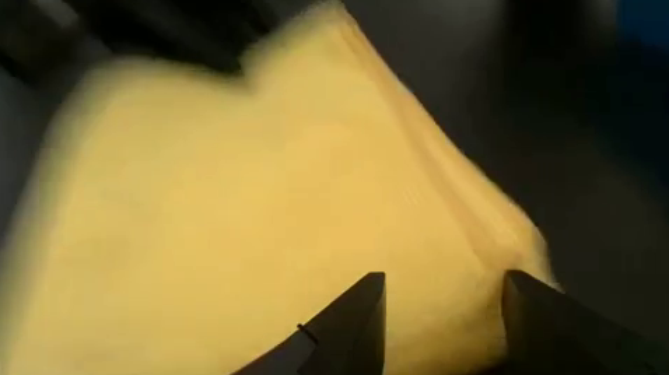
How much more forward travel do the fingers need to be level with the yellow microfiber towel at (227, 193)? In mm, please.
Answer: 74 mm.
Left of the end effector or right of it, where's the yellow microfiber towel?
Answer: Left.
